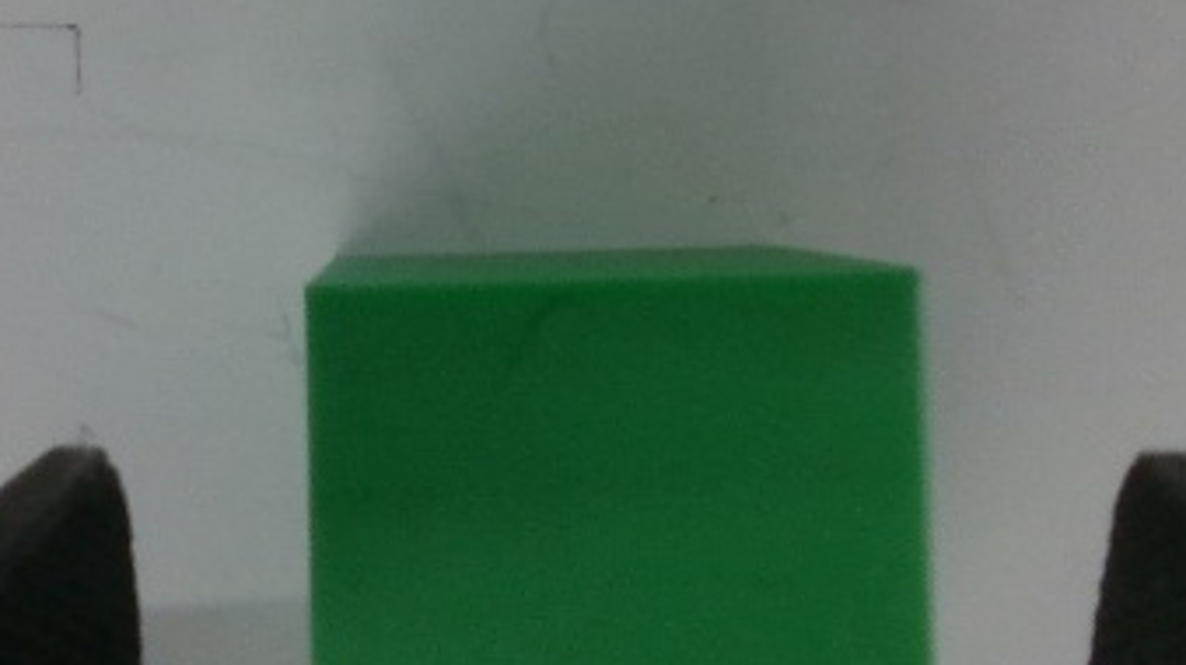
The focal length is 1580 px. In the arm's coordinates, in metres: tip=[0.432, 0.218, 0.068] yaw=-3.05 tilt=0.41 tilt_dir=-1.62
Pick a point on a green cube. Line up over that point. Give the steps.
Green cube: at (624, 512)
Where the gripper would land: (595, 547)
Error right in the image ≈ 0.002 m
Error up in the image ≈ 0.004 m
Image right, in the arm's axes = (cos(yaw), sin(yaw)) = (cos(-3.05), sin(-3.05)) = (-0.996, -0.091)
Image up, in the arm's axes = (-sin(yaw), cos(yaw)) = (0.091, -0.996)
Move = error right · image right + error up · image up = 0.002 · (-0.996, -0.091) + 0.004 · (0.091, -0.996) = (-0.002, -0.004) m
Target = tip + move = (0.432, 0.218) + (-0.002, -0.004) = (0.430, 0.214) m
Length of the move = √((-0.002)² + (-0.004)²) = 0.004 m
Lined up already (within 0.02 m)? 0.004 < 0.02, so yes
